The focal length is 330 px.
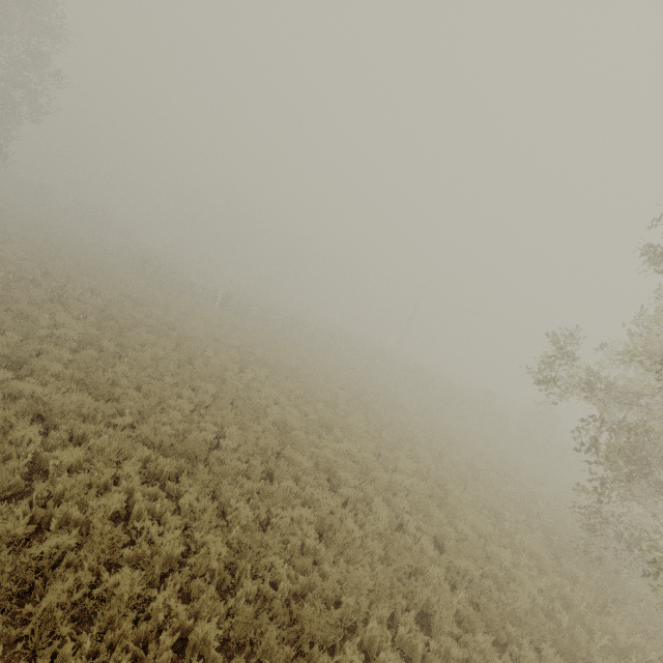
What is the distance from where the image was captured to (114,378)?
9797mm

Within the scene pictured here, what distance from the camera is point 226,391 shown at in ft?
38.8

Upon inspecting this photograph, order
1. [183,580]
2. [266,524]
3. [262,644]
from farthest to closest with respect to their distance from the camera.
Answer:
[266,524] → [183,580] → [262,644]

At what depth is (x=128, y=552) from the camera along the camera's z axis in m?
5.06

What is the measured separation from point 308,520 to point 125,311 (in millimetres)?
14087

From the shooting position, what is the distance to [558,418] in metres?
31.1

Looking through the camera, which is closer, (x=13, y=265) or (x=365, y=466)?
(x=365, y=466)

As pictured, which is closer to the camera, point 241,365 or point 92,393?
point 92,393

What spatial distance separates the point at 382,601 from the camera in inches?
238

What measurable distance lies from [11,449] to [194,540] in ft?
11.8

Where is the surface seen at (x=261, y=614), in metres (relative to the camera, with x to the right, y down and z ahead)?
(-1.05, 4.25, 4.97)

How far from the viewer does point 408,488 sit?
36.3 feet

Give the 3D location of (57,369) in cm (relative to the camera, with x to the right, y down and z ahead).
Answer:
(-706, 97, 854)

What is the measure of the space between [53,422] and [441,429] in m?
18.2

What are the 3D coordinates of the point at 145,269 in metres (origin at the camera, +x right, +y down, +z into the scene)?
(-15.86, -5.26, 28.27)

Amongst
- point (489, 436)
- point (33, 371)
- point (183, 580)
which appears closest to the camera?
point (183, 580)

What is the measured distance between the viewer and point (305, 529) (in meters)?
6.89

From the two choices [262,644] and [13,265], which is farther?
[13,265]

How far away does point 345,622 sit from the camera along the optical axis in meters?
5.17

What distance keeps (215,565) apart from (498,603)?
20.7 ft

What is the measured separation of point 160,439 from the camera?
8.00m

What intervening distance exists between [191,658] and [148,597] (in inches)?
43.5
